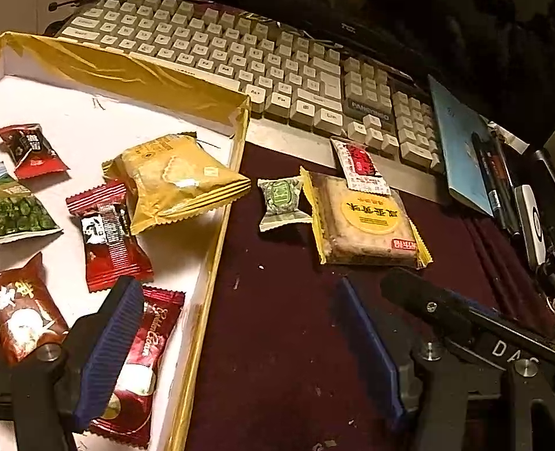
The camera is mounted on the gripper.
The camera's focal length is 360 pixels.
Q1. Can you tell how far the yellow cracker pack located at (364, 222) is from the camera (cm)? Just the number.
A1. 25.5

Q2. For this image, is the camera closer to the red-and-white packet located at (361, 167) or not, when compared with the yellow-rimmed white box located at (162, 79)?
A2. no

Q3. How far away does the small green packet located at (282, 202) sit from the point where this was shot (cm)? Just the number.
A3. 23.6

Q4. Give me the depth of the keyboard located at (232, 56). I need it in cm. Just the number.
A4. 30.8

